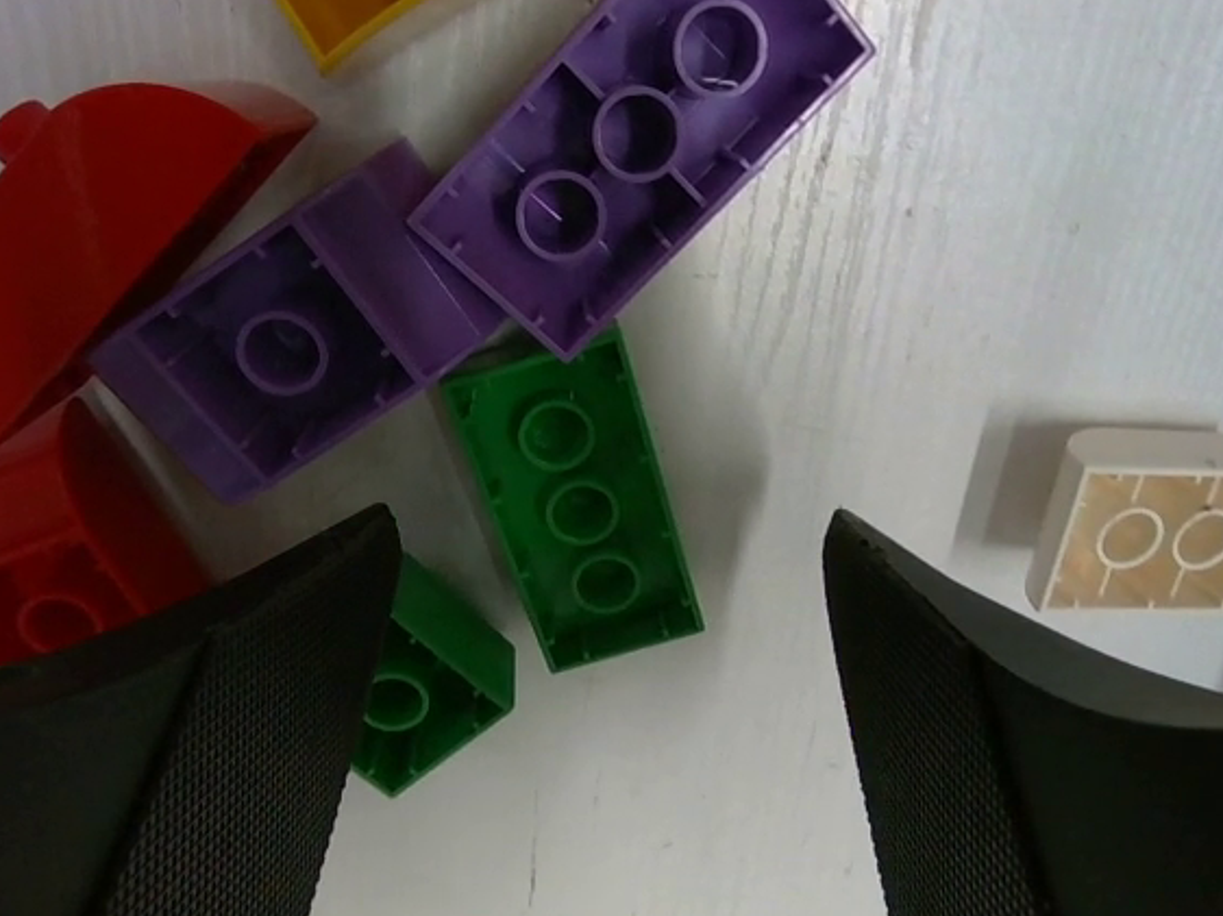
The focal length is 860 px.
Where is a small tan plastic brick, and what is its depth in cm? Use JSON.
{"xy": [1167, 518], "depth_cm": 16.0}
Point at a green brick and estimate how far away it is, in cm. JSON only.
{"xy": [558, 442], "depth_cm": 15.3}
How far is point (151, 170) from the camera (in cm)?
10.6
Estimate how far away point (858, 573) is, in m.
0.124
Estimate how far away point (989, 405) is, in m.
0.169
